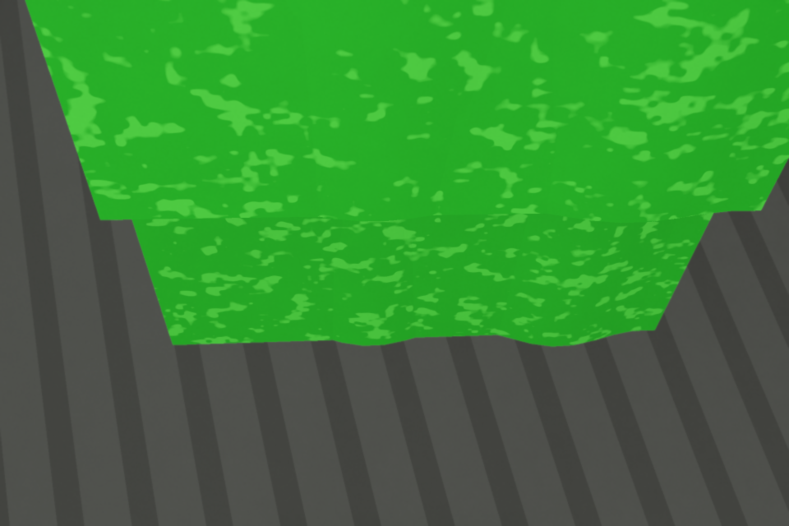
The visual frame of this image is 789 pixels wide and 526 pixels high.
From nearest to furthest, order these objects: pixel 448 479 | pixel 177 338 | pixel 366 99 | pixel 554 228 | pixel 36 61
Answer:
pixel 366 99, pixel 554 228, pixel 177 338, pixel 448 479, pixel 36 61

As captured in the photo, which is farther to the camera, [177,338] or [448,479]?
[448,479]

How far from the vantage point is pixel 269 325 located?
1.315 ft

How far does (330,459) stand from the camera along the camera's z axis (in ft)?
1.85

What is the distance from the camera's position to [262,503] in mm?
554

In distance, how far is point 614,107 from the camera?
264 mm

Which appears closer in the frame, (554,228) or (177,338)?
(554,228)

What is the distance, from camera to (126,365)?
1.923 feet

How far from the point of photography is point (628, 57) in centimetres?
25.0

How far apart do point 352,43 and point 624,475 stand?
0.37 m

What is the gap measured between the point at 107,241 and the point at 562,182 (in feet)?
1.24

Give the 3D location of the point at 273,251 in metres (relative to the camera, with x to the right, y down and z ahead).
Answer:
(-0.035, -0.003, 0.356)

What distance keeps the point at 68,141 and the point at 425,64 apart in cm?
43.6

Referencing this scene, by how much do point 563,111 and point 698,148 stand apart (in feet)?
0.11

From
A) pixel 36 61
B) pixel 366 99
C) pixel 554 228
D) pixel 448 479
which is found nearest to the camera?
pixel 366 99

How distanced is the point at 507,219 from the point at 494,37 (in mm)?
104

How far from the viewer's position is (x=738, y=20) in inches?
9.44

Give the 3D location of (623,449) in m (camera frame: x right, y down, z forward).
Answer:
(0.107, 0.087, 0.570)

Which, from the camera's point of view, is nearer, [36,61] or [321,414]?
[321,414]

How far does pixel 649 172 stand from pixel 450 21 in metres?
0.07

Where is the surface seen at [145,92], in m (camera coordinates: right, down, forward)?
(-0.052, -0.036, 0.258)

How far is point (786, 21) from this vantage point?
0.24 meters

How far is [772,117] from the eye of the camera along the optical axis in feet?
0.89
